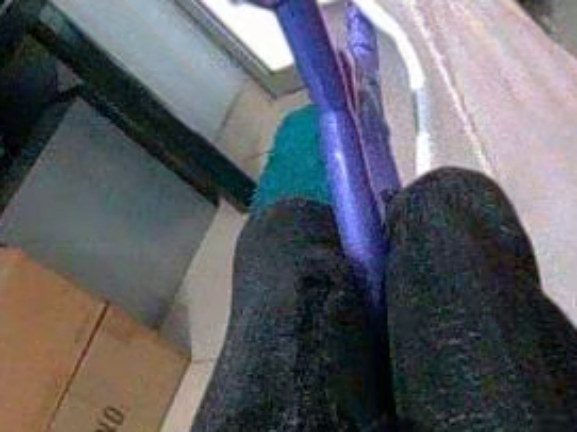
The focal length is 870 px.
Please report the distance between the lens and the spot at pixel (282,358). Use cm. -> 6.6 cm
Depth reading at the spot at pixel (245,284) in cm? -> 8.2 cm
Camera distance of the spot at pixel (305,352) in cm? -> 6.7 cm
